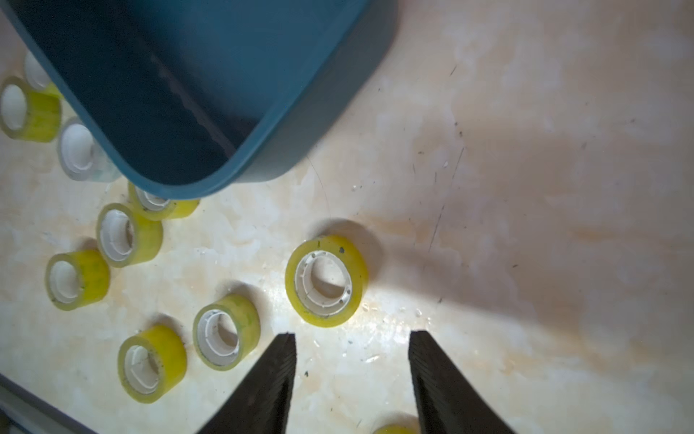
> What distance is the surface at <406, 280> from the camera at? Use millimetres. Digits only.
148
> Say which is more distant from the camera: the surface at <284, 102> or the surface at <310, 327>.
surface at <310, 327>
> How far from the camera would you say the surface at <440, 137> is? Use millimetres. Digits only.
140
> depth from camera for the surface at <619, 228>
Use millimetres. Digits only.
121
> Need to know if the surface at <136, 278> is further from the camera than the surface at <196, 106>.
yes
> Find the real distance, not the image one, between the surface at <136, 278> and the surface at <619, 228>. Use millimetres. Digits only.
328
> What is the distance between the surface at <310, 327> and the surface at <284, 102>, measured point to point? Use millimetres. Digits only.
134
